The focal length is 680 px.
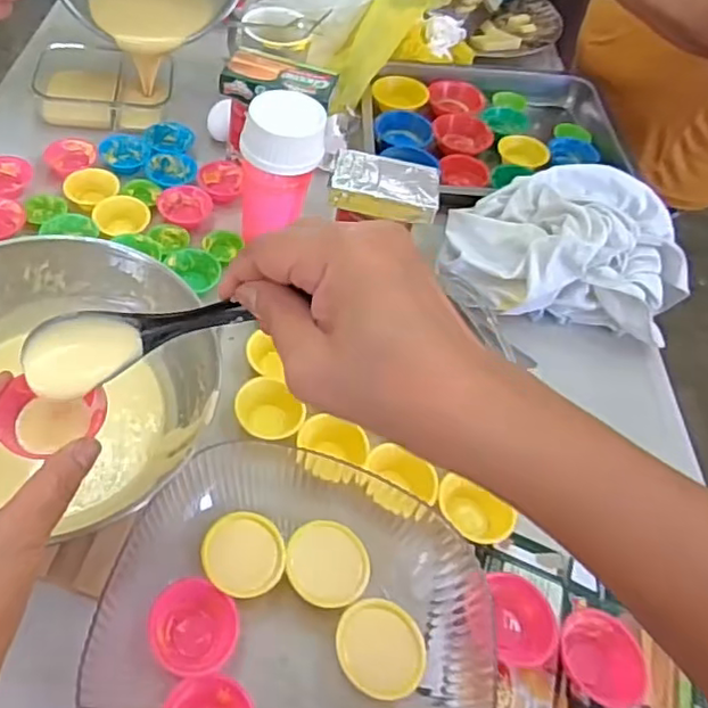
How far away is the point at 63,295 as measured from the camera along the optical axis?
534 millimetres

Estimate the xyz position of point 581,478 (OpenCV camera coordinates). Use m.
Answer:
(0.078, 0.042, 0.272)

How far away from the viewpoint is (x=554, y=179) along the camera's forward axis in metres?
0.708

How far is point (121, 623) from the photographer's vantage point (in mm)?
442

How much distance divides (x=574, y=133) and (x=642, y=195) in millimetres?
221

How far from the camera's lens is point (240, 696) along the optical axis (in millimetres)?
443

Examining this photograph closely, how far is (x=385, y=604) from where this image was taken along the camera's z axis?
0.489 metres

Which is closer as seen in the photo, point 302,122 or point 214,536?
point 214,536

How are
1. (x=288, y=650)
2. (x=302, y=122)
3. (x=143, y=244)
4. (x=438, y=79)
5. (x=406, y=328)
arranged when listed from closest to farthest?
(x=406, y=328) < (x=288, y=650) < (x=302, y=122) < (x=143, y=244) < (x=438, y=79)

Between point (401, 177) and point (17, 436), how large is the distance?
40.3 centimetres

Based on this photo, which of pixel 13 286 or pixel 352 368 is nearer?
pixel 352 368

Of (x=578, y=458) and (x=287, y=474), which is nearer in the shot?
(x=578, y=458)

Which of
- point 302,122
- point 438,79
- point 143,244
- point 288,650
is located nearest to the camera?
point 288,650

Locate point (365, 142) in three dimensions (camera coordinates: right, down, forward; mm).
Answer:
(10, -252, 786)

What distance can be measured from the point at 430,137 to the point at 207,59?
0.290 metres

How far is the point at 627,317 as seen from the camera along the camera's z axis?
0.676m

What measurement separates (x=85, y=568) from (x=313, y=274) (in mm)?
322

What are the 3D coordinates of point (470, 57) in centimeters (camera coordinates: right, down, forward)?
(15.3, -40.7, 91.4)

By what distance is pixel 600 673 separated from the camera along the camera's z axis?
1.666 ft

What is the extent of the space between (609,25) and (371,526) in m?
0.841

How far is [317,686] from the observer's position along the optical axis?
474 millimetres

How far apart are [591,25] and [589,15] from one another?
0.050 ft

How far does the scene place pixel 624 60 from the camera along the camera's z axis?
99.5cm
